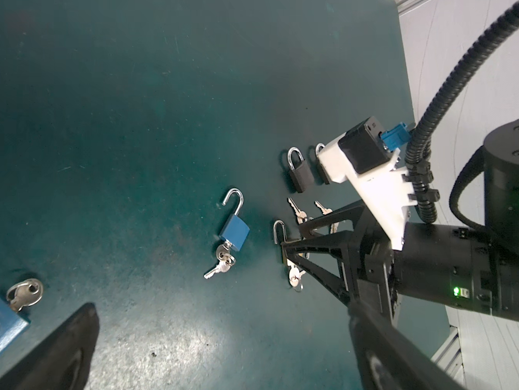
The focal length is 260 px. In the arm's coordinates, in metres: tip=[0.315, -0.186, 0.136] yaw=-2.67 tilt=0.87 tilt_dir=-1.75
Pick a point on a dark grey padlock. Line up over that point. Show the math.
Dark grey padlock: at (300, 174)
Going straight down, the gripper lands at: (120, 270)
Offset right in the image ≈ 0.203 m
Offset up in the image ≈ 0.087 m
Image right, in the arm's axes = (cos(yaw), sin(yaw)) = (cos(-2.67), sin(-2.67)) = (-0.891, -0.454)
Image up, in the arm's axes = (-sin(yaw), cos(yaw)) = (0.454, -0.891)
Move = offset right · image right + offset up · image up = 0.203 · (-0.891, -0.454) + 0.087 · (0.454, -0.891) = (-0.141, -0.170) m
Target = tip + move = (0.315, -0.186) + (-0.141, -0.170) = (0.174, -0.356) m
Distance to move = √((-0.141)² + (-0.170)²) = 0.221 m
Already lined up (within 0.02 m)? 0.221 ≥ 0.02, so no
